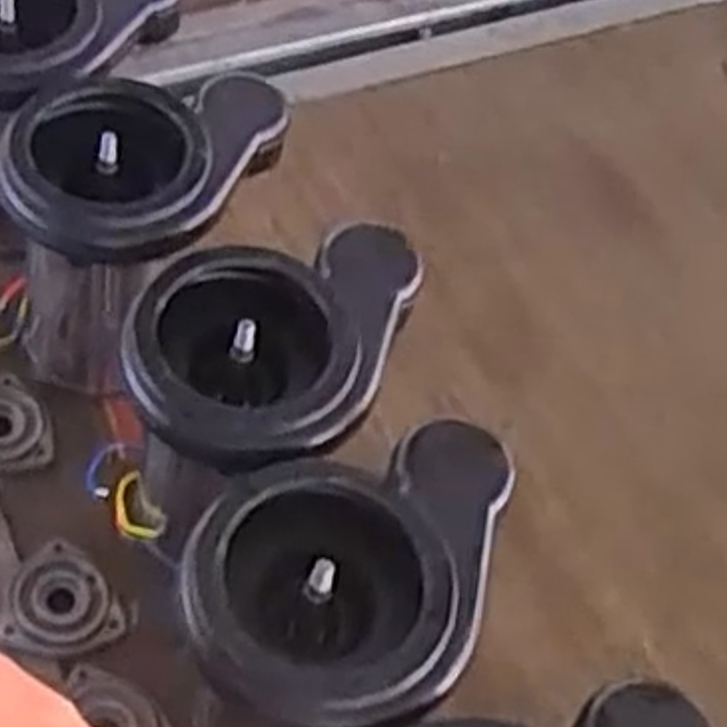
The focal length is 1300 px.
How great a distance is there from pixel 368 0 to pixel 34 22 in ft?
1.355

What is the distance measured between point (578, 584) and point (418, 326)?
20.8cm

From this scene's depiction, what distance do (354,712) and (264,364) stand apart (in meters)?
0.211

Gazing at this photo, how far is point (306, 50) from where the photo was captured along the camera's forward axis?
1066mm

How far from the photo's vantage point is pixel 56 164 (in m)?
0.708

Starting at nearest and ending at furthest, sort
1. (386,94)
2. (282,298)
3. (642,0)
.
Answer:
(282,298), (386,94), (642,0)

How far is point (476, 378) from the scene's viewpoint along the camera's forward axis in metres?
0.895

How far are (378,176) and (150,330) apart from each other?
1.301 ft

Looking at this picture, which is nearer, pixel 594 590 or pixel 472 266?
pixel 594 590

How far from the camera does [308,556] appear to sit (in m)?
0.587

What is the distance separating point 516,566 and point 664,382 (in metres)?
0.203

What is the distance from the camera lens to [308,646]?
577 mm

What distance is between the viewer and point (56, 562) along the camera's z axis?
73.1 centimetres

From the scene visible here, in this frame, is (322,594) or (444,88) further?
(444,88)

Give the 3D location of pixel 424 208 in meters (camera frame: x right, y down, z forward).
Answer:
(0.044, -0.116, 0.978)

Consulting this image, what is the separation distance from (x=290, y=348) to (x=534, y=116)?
1.453 ft

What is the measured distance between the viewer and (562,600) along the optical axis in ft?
2.576

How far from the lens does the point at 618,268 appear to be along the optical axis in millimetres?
976

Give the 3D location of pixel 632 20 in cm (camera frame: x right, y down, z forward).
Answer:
(23.1, -29.9, 115.6)

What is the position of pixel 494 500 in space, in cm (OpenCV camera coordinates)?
(5.7, 6.1, 60.4)

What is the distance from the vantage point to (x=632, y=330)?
37.02 inches

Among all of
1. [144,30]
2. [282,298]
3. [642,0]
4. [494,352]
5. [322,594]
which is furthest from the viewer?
[642,0]

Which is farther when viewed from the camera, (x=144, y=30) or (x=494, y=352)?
(x=494, y=352)
